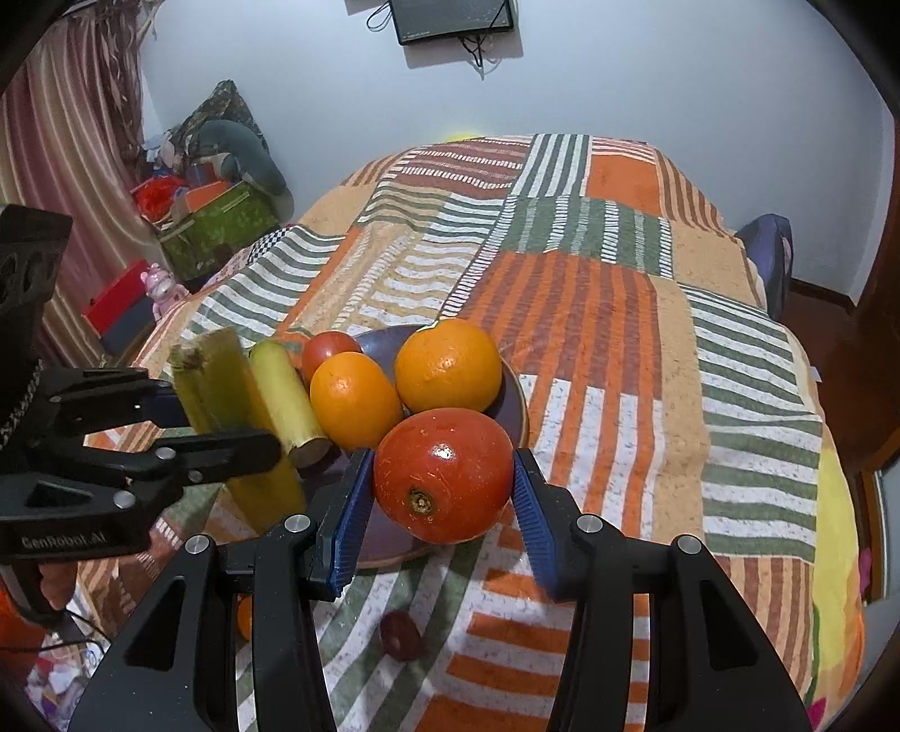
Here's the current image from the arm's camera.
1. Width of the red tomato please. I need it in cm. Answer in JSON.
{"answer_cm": 4.3}
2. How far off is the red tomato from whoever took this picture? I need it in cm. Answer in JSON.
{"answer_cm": 9.4}
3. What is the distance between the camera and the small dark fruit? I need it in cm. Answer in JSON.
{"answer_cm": 12.5}
